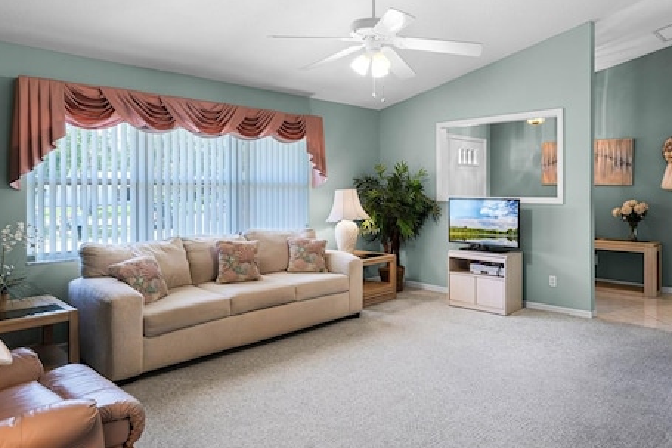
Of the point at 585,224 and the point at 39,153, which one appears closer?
the point at 39,153

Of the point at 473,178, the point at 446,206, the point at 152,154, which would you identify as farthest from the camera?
the point at 473,178

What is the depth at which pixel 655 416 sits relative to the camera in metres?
2.76

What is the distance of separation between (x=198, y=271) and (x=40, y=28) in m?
2.24

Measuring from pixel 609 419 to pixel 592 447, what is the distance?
0.38 meters

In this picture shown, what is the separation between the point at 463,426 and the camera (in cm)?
275

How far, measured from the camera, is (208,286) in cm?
446

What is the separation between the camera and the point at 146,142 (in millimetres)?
4692

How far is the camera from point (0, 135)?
3949 mm

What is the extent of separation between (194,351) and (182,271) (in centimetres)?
87

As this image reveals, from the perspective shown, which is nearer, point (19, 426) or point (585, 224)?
point (19, 426)

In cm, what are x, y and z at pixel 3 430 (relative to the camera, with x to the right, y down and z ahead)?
(-102, 63, 169)

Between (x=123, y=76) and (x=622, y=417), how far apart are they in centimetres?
459

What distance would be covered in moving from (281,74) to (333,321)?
2.56 m

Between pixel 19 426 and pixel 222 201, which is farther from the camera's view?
pixel 222 201

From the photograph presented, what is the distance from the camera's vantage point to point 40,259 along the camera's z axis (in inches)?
166

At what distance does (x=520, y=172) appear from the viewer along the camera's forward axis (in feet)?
23.9

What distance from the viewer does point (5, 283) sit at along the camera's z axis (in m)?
3.75

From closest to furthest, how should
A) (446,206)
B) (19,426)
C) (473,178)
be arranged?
(19,426), (446,206), (473,178)

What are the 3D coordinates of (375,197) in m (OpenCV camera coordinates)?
(0.50, -0.34, 6.07)

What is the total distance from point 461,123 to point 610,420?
381 centimetres

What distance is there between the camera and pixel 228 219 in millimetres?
5334

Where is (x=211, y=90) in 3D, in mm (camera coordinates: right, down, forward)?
(-1244, -1357, 5080)
